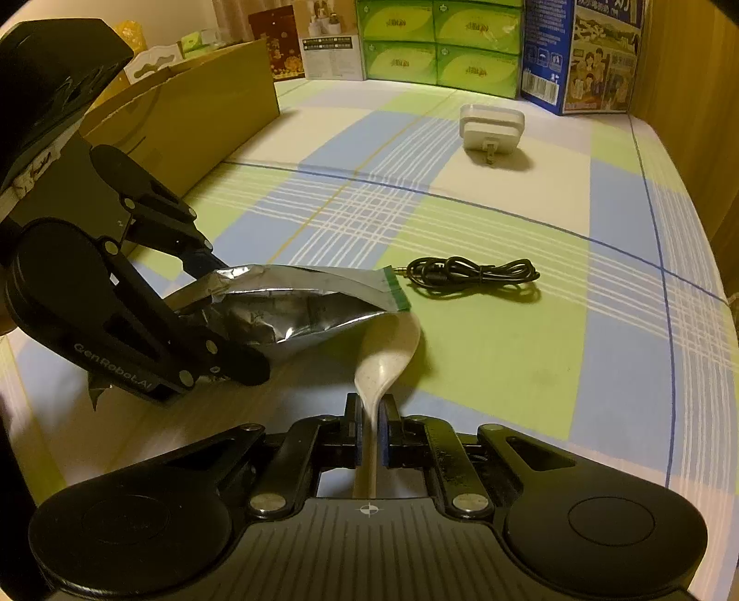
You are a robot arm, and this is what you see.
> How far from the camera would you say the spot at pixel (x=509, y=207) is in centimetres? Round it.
27
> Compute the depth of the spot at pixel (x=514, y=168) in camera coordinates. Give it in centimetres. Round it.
30
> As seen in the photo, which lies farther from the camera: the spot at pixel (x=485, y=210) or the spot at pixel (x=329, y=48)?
spot at pixel (x=329, y=48)
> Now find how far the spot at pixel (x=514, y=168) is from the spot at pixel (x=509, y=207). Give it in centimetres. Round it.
7
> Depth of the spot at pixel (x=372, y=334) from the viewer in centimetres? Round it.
16
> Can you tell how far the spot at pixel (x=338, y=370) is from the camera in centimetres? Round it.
19
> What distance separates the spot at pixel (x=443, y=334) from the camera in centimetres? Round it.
20
